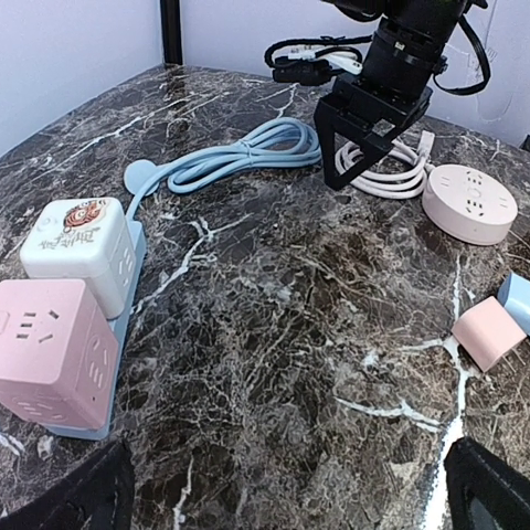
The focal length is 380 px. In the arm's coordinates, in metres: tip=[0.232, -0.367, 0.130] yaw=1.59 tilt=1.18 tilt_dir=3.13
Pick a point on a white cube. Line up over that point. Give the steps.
White cube: pixel (80, 236)
Spot straight below the gripper: (277, 514)
Gap right in the image ≈ -0.117 m
Gap up in the image ≈ 0.119 m
Image right, in the arm's axes = (cos(yaw), sin(yaw)) = (cos(1.59), sin(1.59)) = (-0.019, 1.000)
Image up, in the arm's axes = (-sin(yaw), cos(yaw)) = (-1.000, -0.019)
Move = gap right × image right + gap up × image up = -0.117 × (-0.019, 1.000) + 0.119 × (-1.000, -0.019) = (-0.117, -0.119) m
Target = tip + move = (0.232, -0.367) + (-0.117, -0.119) = (0.115, -0.486) m
Distance to move = √((-0.117)² + (-0.119)²) = 0.167 m
Lined up before the move (within 0.02 m)? 0.167 ≥ 0.02, so no
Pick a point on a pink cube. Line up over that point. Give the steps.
Pink cube: pixel (43, 356)
Spot straight below the gripper: (277, 514)
Gap right in the image ≈ -0.108 m
Gap up in the image ≈ 0.044 m
Image right, in the arm's axes = (cos(yaw), sin(yaw)) = (cos(1.59), sin(1.59)) = (-0.019, 1.000)
Image up, in the arm's axes = (-sin(yaw), cos(yaw)) = (-1.000, -0.019)
Move = gap right × image right + gap up × image up = -0.108 × (-0.019, 1.000) + 0.044 × (-1.000, -0.019) = (-0.042, -0.109) m
Target = tip + move = (0.232, -0.367) + (-0.042, -0.109) = (0.190, -0.476) m
Distance to move = √((-0.042)² + (-0.109)²) = 0.117 m
Lined up before the move (within 0.02 m)? 0.117 ≥ 0.02, so no
